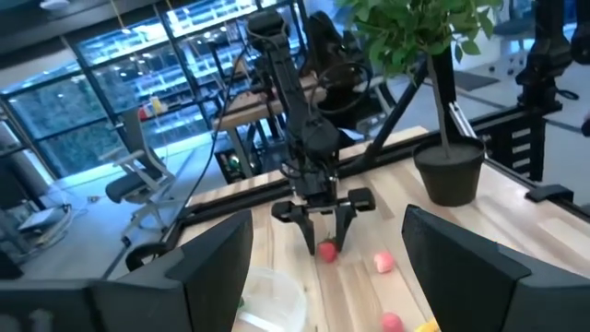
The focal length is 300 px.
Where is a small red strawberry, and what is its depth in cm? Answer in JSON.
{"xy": [326, 247], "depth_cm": 50.9}
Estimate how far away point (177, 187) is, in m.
3.262
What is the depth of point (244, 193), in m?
0.821
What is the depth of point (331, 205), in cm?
54.1
